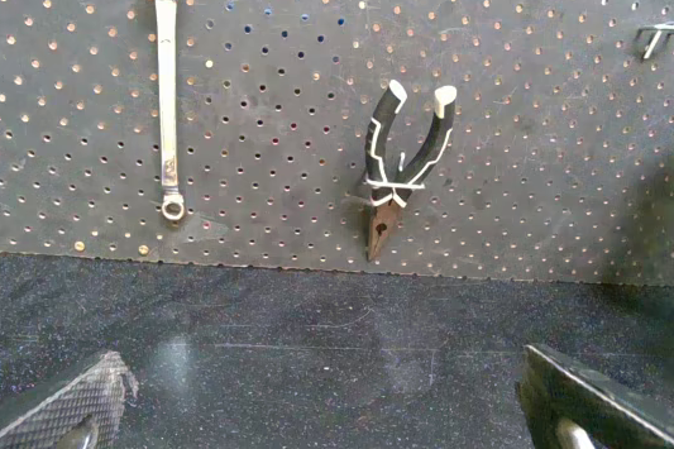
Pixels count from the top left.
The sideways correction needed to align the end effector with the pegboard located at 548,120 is eighteen centimetres right.
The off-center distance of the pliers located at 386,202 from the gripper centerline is four centimetres right.
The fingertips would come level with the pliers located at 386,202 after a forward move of twenty-four centimetres.
